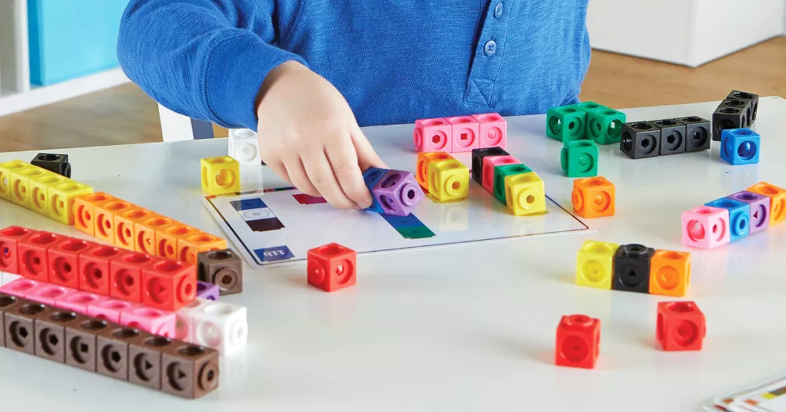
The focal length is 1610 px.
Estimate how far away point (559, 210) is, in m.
0.89
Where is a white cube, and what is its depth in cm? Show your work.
Location: (221, 327)
Edges: (192, 318), (247, 335)
Size in the image = √((247 - 192)² + (335 - 318)²) = 58 px
Physical size ≈ 2.6 cm
Distance from the camera = focal length · physical size / size in the image = 1610 · 2.6 / 58 = 72.2 cm
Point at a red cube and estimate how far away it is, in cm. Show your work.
Location: (168, 284)
Edges: (142, 290), (196, 278)
Size in the image = √((196 - 142)² + (290 - 278)²) = 55 px
Physical size ≈ 2.5 cm
Distance from the camera = focal length · physical size / size in the image = 1610 · 2.5 / 55 = 73.2 cm
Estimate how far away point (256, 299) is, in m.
0.76
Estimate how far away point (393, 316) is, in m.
0.74
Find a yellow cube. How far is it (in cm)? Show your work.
Location: (596, 264)
Edges: (591, 286), (600, 242)
Size in the image = √((600 - 591)² + (286 - 242)²) = 45 px
Physical size ≈ 2.2 cm
Distance from the camera = focal length · physical size / size in the image = 1610 · 2.2 / 45 = 78.7 cm
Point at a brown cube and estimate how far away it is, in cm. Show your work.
Location: (188, 369)
Edges: (161, 363), (217, 377)
Size in the image = √((217 - 161)² + (377 - 363)²) = 58 px
Physical size ≈ 2.4 cm
Distance from the camera = focal length · physical size / size in the image = 1610 · 2.4 / 58 = 66.6 cm
